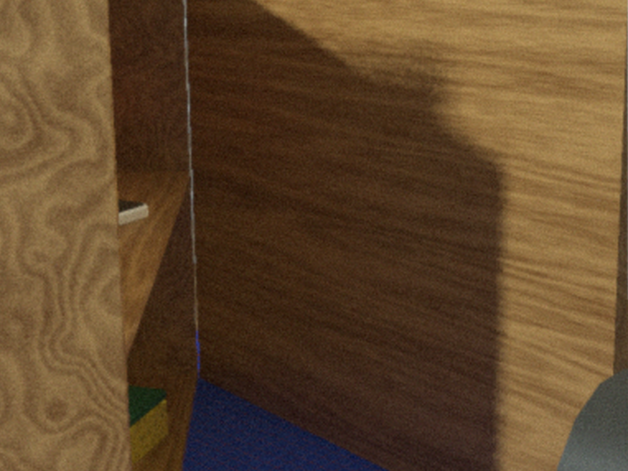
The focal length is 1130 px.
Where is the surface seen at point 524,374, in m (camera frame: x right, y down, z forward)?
(0.112, 0.074, 0.601)

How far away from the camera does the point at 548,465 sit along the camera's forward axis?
599 mm

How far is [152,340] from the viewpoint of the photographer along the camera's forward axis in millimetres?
855

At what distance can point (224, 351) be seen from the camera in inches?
32.78

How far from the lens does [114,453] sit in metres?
0.469

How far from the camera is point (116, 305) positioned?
45.4cm

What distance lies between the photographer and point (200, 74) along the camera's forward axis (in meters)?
0.798

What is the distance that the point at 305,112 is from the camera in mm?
711

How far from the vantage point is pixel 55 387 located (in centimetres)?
46.1

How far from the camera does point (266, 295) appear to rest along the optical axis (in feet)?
2.557

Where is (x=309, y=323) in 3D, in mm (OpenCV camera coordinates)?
(-3, 57, 746)
